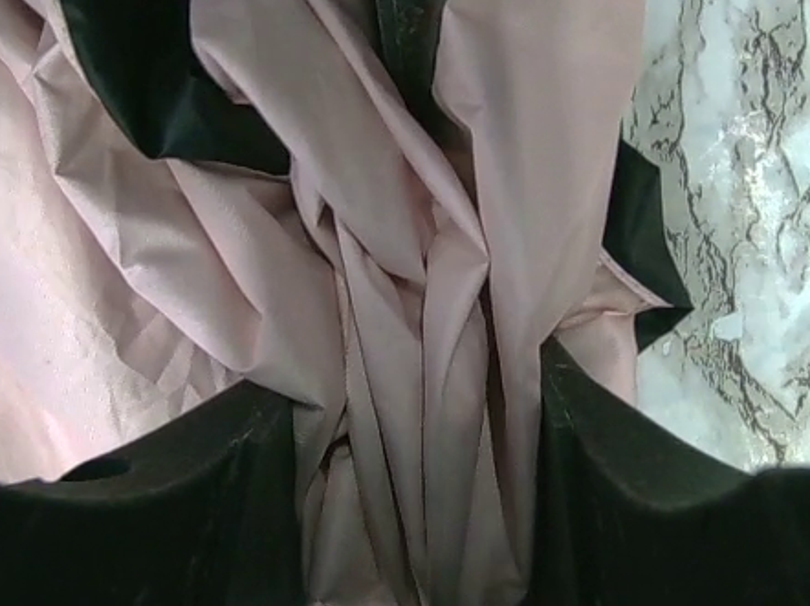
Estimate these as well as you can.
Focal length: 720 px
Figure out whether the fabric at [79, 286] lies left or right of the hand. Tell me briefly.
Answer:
Left, judging by the image.
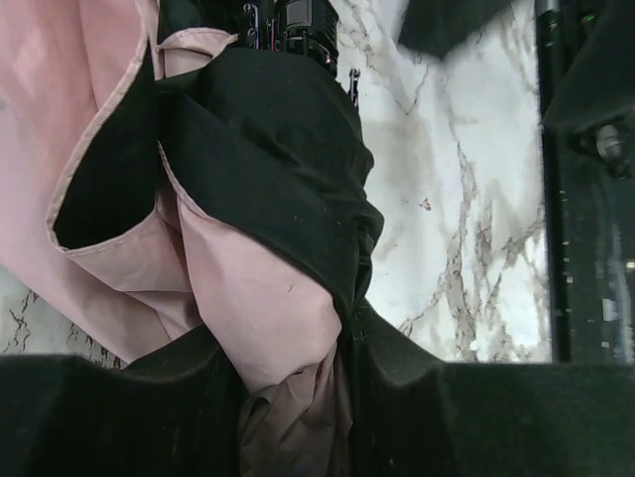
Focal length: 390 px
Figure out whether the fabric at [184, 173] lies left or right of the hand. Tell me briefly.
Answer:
Left, judging by the image.
